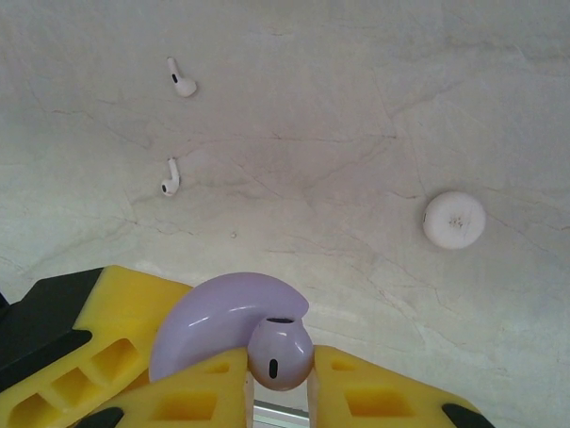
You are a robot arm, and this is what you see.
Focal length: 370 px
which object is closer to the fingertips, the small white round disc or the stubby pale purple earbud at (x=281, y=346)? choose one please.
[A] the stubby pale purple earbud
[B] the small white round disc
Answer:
A
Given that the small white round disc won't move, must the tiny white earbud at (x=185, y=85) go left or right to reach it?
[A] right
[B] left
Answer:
A
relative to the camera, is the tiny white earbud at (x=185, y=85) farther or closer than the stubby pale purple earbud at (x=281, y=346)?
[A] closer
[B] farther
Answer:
B
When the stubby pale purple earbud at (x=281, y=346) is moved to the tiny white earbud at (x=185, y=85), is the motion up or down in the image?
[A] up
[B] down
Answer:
A
